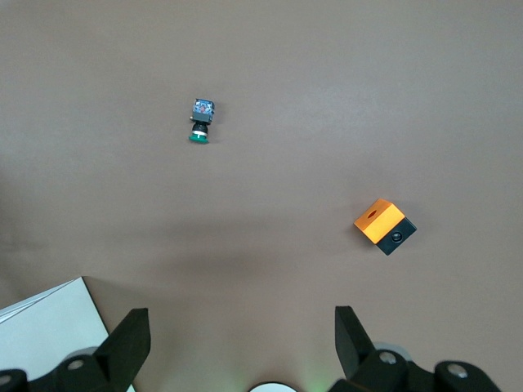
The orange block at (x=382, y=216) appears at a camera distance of 21.7 inches.
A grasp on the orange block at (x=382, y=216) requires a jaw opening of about 2.8 inches.
